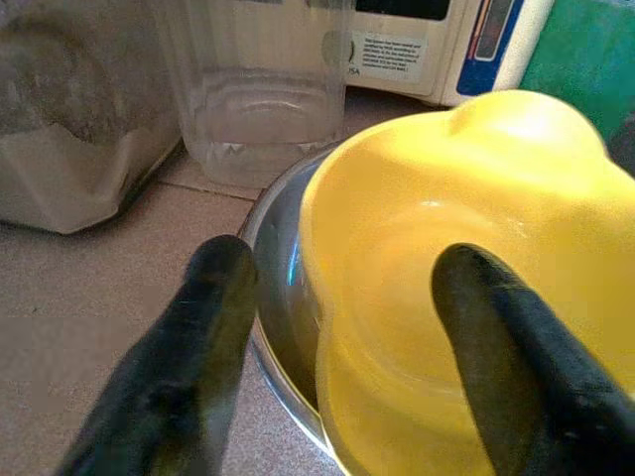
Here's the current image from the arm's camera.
* **distance camera to the yellow bowl at (392, 268):** 15.4 centimetres
* **measured depth of the spot at pixel (459, 218):** 15.8 centimetres
